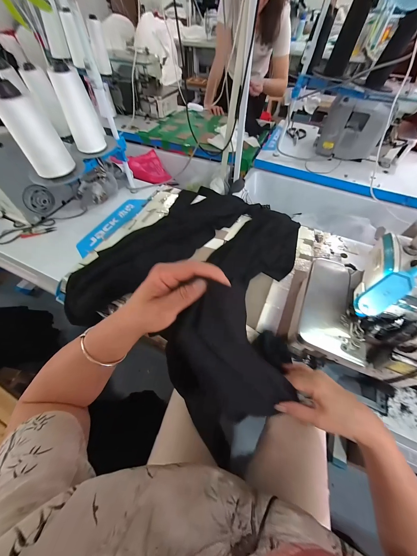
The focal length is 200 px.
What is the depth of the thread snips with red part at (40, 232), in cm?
64.9
